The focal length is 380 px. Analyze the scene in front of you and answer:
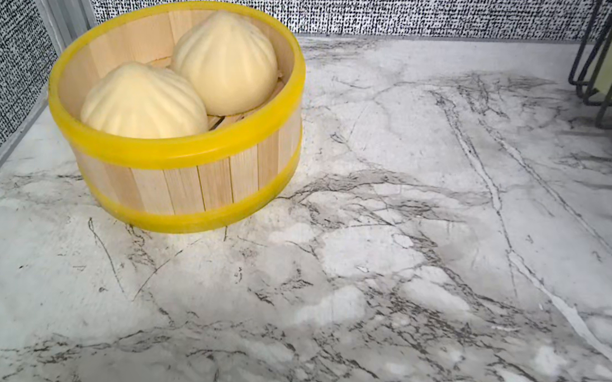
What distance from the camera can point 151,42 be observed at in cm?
27.4

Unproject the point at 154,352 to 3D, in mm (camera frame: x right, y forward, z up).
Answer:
(-75, 173, -75)

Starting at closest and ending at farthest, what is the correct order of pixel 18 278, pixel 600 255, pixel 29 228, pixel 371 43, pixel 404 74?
1. pixel 18 278
2. pixel 29 228
3. pixel 600 255
4. pixel 404 74
5. pixel 371 43

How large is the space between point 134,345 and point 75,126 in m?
0.111

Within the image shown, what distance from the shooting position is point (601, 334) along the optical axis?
209 millimetres

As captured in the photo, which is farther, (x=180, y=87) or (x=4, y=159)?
(x=4, y=159)

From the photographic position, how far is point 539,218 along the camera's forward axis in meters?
0.255

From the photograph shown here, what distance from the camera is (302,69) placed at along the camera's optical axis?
0.230 m

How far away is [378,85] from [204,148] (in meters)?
0.197

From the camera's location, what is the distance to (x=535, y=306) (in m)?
0.215

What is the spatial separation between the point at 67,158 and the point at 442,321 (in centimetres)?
26.0

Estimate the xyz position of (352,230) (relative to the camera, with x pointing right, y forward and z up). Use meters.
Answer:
(0.026, 0.234, -0.023)

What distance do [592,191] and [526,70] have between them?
0.133m

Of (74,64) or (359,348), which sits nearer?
(359,348)

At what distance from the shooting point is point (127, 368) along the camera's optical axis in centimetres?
16.6

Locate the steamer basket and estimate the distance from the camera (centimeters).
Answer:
(184,186), 19.6 centimeters

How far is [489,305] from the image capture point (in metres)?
0.212

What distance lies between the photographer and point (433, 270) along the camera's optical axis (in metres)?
0.222
